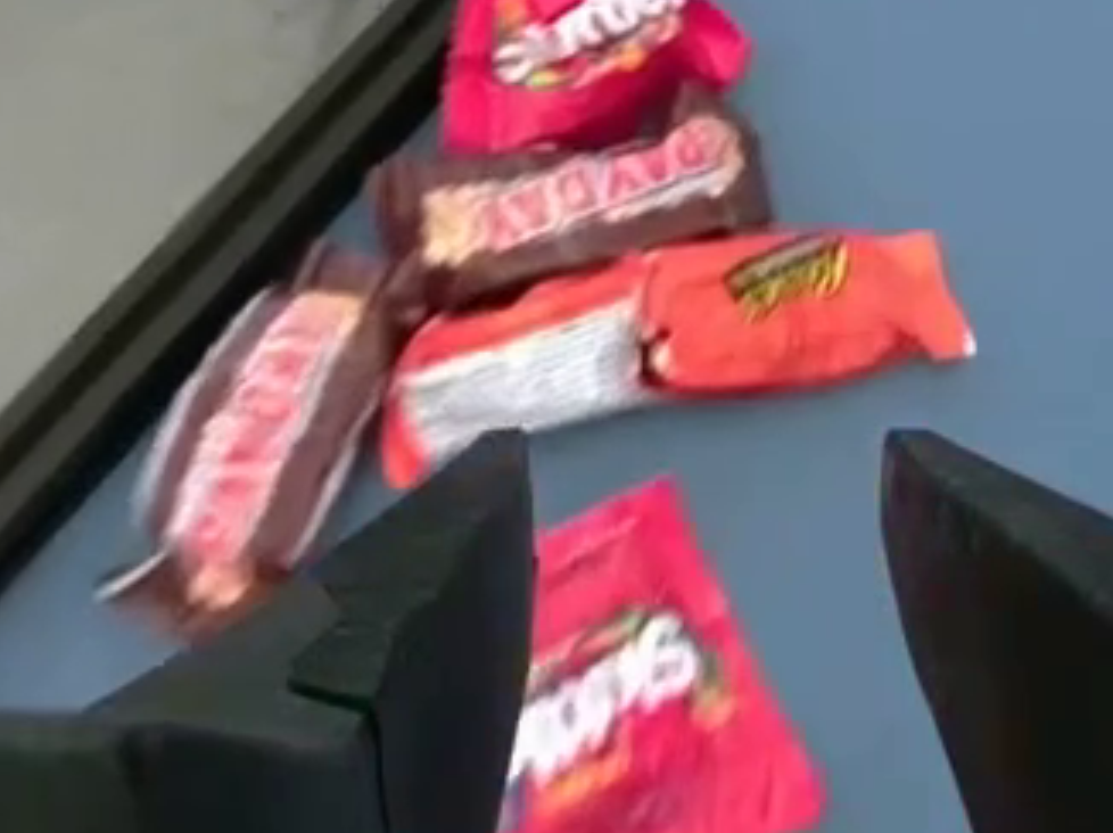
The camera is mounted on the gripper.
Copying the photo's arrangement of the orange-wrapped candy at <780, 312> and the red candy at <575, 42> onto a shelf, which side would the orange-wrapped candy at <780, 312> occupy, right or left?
right
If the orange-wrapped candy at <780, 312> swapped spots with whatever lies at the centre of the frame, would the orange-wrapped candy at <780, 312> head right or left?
left
